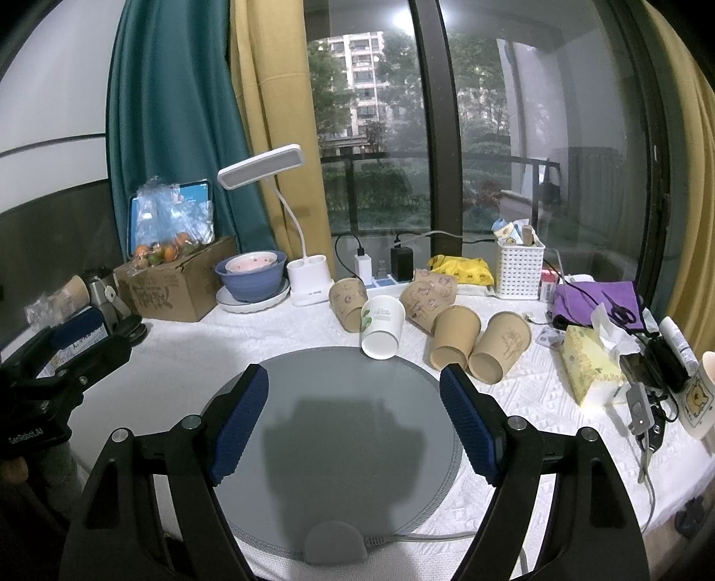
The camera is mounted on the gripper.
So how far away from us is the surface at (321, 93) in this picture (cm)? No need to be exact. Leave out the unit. 57
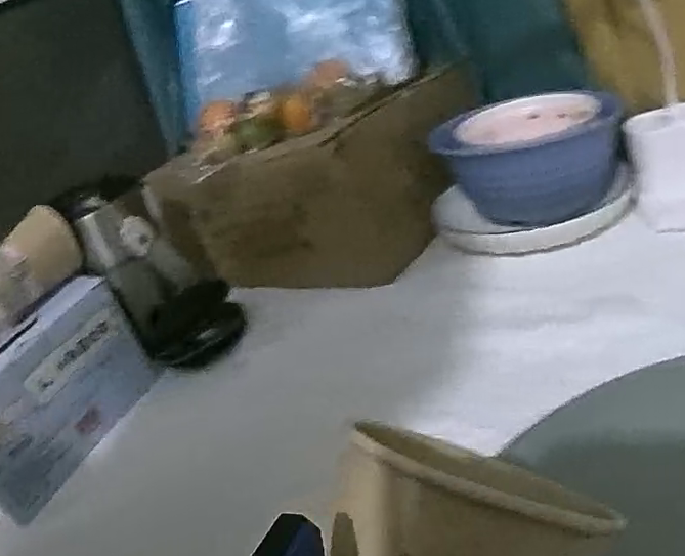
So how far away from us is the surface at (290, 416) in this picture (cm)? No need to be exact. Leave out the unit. 41
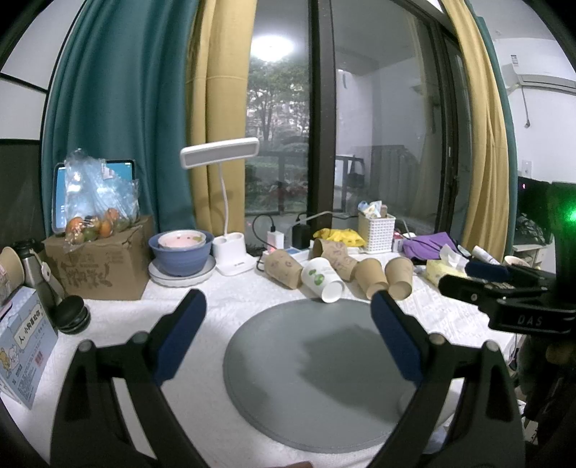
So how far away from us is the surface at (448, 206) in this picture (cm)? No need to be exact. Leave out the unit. 101
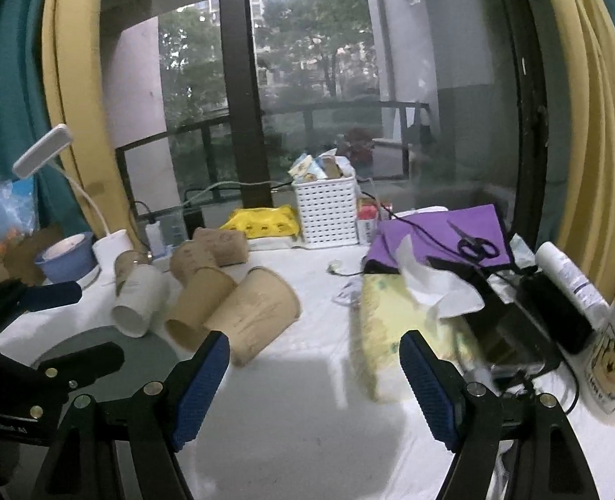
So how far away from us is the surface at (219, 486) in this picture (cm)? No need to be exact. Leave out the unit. 13
